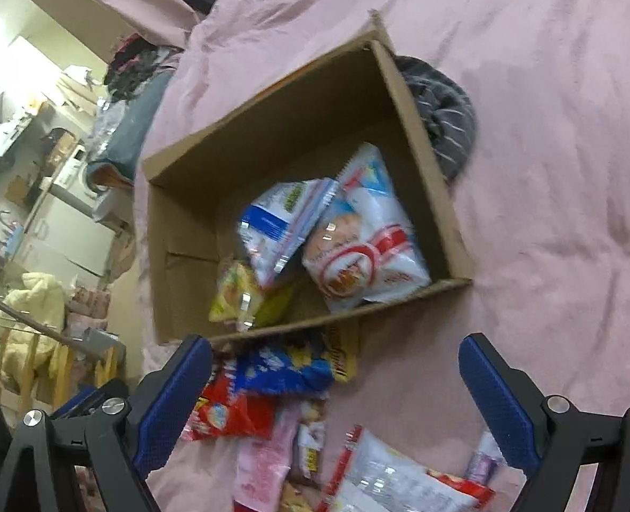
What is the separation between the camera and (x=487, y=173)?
0.837 feet

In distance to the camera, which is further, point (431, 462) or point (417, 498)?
point (431, 462)

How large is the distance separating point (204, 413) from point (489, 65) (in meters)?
0.478

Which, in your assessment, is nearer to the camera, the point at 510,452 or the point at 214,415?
the point at 510,452

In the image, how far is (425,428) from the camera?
198 mm

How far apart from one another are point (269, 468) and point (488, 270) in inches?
9.38

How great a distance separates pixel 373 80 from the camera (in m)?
0.239

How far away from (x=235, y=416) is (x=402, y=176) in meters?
0.258

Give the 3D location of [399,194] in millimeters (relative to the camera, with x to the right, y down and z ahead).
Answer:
(74, -54, 279)

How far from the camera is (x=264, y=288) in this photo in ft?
0.877

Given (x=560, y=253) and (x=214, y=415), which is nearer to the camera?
(x=560, y=253)

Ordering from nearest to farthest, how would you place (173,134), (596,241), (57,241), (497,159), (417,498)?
1. (417,498)
2. (596,241)
3. (497,159)
4. (173,134)
5. (57,241)

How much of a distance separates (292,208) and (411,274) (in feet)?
0.372

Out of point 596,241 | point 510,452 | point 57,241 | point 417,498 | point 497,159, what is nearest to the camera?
point 510,452

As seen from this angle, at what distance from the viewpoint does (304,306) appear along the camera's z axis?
309mm

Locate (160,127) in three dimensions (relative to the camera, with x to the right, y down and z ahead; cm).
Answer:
(-32.5, -26.3, 59.3)

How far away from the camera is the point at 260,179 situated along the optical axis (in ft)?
1.222

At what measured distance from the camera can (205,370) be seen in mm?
104

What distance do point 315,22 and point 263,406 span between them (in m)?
0.863

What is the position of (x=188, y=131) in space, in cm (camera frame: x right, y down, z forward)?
(-26.2, -25.1, 60.6)

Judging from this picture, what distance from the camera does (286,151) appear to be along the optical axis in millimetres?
330

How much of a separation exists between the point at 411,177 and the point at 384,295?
11.3cm

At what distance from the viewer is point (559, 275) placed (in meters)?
0.185
